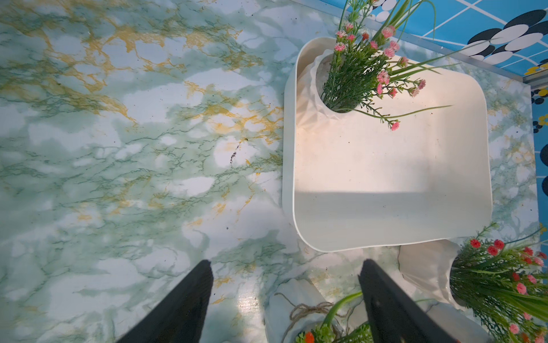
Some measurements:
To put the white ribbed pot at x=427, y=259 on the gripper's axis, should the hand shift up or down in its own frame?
down

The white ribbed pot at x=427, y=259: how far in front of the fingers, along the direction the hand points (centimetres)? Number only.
14.8

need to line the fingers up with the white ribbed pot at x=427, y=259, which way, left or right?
right

